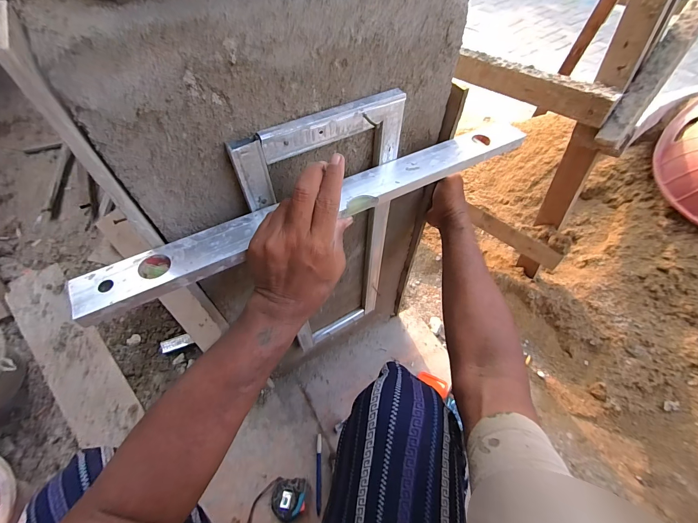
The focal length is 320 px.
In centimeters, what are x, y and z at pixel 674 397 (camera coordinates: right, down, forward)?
(77.5, 32.5, 75.1)

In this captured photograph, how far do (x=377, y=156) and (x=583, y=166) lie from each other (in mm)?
542

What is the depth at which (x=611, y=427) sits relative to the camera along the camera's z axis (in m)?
0.780

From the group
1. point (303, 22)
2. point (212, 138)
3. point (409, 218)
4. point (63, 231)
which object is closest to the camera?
point (303, 22)

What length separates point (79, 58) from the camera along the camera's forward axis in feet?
0.681

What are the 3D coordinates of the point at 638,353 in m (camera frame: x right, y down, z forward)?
(0.720, 0.229, 0.784)

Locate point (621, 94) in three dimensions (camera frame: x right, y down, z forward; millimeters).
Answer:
(478, -292, 552)

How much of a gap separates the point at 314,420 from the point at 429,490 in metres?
0.469

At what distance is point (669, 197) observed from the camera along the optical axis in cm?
80.2

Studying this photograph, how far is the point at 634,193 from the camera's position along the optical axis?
2.862 ft

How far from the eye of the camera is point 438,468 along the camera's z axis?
376 millimetres

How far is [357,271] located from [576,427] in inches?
27.79

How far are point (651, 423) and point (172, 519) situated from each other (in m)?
1.016

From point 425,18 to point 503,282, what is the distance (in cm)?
78.1

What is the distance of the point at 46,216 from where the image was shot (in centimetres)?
104.5

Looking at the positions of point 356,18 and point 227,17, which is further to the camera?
point 356,18

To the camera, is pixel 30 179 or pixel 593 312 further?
pixel 30 179

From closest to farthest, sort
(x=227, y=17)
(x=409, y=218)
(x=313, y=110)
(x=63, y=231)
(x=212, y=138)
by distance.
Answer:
(x=227, y=17)
(x=212, y=138)
(x=313, y=110)
(x=409, y=218)
(x=63, y=231)

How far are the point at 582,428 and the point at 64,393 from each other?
1.269 metres

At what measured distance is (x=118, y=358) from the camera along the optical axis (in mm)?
797

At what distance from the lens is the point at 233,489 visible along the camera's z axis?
0.700m

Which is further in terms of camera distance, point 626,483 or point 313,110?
point 626,483

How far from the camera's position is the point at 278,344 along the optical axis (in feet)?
1.060
